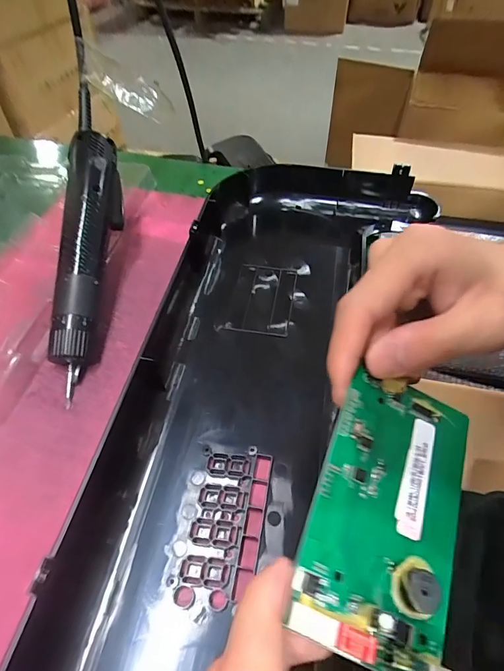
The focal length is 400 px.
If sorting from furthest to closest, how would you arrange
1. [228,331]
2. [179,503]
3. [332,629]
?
[228,331]
[179,503]
[332,629]

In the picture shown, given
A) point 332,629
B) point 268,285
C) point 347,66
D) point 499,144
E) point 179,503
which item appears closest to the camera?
point 332,629

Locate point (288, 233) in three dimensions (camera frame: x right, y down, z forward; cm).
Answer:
(3.6, -10.1, 40.0)

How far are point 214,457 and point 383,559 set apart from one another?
0.405ft

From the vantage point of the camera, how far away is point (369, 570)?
5.82 inches

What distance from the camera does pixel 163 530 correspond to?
22.7cm

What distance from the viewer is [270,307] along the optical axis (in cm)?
34.8

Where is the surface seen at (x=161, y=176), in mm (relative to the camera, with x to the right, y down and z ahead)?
(-103, -180, 458)

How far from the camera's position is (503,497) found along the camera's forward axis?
410 mm

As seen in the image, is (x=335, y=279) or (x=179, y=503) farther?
(x=335, y=279)

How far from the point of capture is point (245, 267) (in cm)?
36.1

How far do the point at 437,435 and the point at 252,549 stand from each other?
0.383 feet

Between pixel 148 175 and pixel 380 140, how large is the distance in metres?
0.82

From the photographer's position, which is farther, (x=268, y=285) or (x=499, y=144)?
(x=499, y=144)

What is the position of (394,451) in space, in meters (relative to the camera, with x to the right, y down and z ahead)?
(0.061, 0.049, 0.172)

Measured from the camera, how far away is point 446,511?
0.17 metres

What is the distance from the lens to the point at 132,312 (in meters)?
0.34

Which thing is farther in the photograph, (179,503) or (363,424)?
(179,503)

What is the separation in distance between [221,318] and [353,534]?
0.21 meters

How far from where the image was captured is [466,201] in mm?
911

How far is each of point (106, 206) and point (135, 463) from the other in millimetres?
207

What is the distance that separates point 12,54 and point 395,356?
1.46m

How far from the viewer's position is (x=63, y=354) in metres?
0.28
